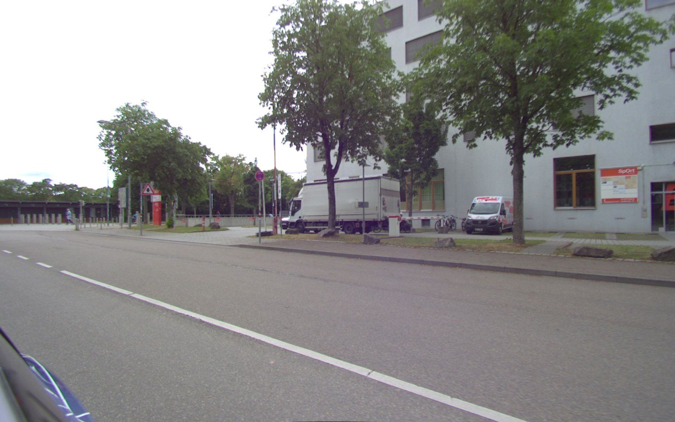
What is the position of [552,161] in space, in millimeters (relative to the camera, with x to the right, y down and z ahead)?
(14930, -3154, 23826)

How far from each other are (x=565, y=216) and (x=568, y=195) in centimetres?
141

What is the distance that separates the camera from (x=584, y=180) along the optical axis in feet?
89.1

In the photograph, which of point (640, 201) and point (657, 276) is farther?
point (640, 201)

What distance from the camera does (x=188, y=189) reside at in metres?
46.6

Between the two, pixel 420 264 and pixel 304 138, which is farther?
pixel 304 138

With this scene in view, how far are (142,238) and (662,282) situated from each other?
2200cm

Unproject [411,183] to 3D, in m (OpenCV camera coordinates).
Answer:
(6.95, -2.21, 30.68)

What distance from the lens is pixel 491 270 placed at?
814 centimetres

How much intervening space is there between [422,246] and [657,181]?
18377mm

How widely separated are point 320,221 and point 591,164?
21.3 m

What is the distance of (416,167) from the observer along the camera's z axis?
2519 centimetres

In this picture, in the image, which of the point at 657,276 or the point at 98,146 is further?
the point at 98,146

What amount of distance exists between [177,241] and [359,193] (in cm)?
1059

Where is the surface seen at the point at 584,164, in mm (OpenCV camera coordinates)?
(19485, -3395, 27121)

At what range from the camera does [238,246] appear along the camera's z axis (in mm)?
14361

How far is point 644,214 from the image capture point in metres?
21.0

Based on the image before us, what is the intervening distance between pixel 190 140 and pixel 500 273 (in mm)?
24862

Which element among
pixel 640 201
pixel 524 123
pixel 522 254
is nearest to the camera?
pixel 522 254

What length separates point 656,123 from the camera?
20.8 metres

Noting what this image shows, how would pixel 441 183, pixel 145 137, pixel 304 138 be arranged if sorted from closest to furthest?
pixel 304 138 < pixel 145 137 < pixel 441 183

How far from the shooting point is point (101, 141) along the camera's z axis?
30.1 metres

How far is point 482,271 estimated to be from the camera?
8134 millimetres
